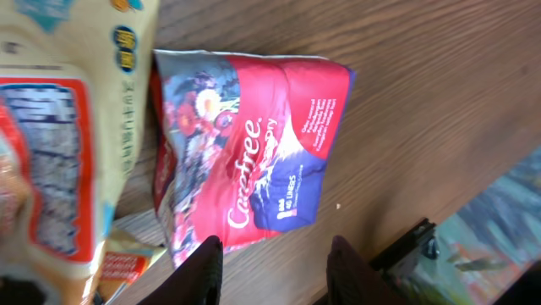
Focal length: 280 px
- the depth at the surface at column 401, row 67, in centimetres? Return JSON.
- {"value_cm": 27.3}
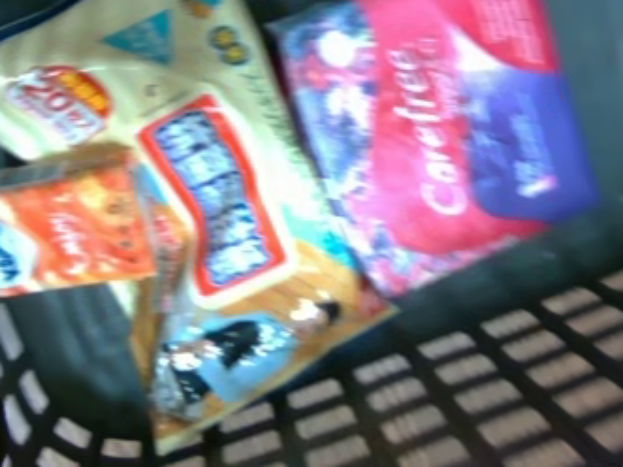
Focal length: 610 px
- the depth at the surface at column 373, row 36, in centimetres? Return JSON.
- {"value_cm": 25.1}
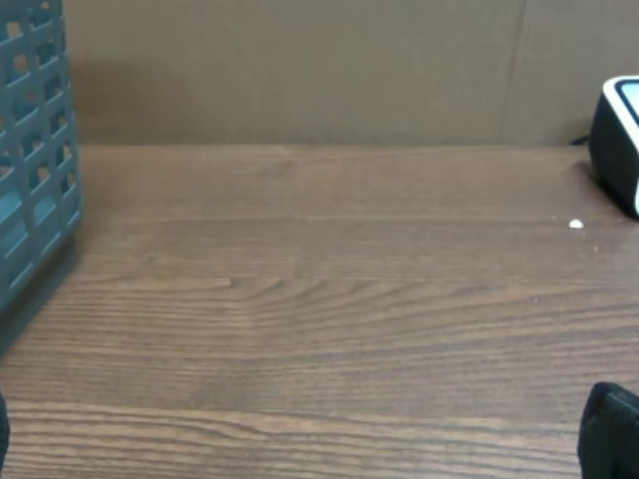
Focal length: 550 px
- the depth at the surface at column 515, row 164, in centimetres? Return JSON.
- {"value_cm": 57.2}
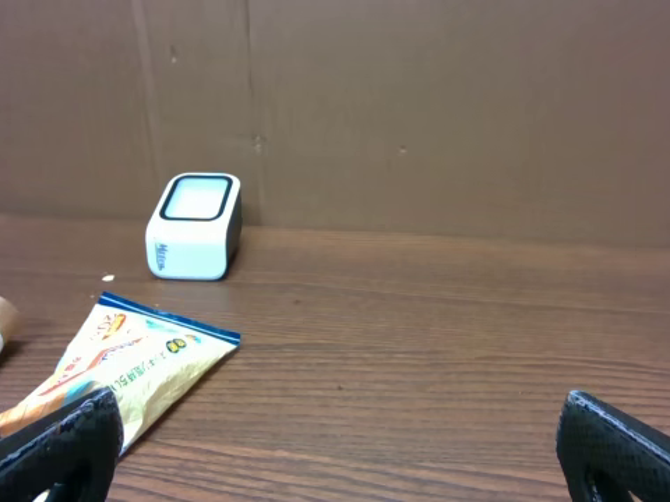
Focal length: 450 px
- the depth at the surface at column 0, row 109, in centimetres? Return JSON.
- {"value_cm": 62.9}
